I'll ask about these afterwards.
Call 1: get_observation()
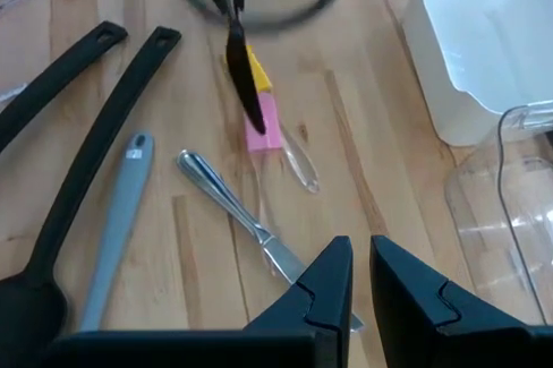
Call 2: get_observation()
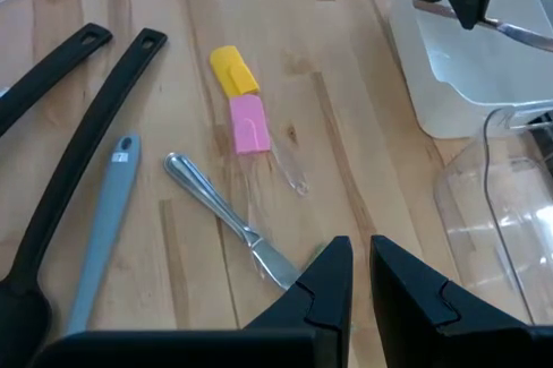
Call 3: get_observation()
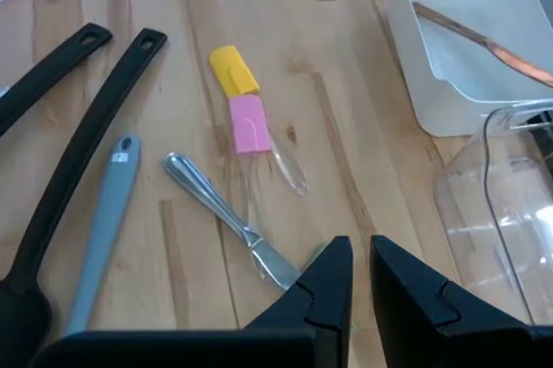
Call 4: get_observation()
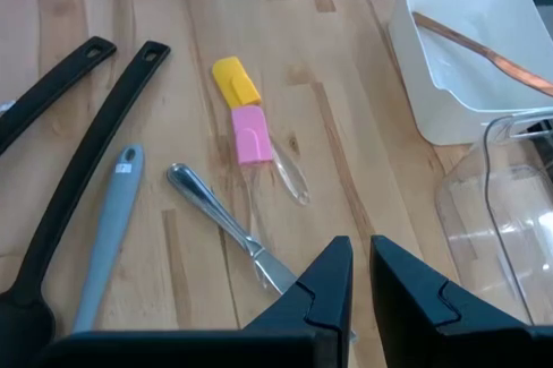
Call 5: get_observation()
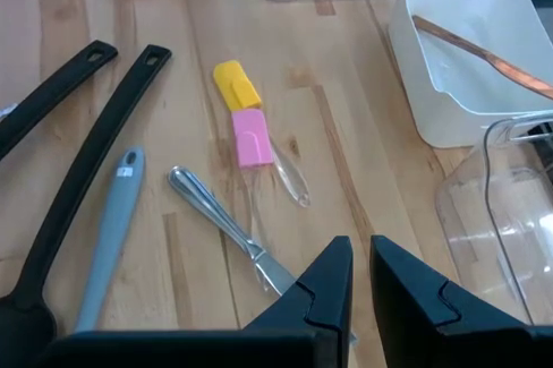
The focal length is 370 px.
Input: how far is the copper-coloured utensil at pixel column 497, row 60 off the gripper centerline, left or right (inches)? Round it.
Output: 7 inches right
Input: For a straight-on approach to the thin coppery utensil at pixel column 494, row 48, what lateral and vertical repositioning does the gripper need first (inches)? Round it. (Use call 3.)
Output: 6 inches right; 2 inches up
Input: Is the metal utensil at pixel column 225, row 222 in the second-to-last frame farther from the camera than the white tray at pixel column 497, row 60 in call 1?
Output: No
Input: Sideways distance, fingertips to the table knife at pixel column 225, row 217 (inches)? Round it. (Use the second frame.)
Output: 4 inches left
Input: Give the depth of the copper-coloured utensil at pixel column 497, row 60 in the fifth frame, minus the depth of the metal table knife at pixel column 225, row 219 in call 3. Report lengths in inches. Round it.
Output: 3 inches
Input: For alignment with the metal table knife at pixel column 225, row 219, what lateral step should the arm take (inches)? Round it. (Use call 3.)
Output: 4 inches left
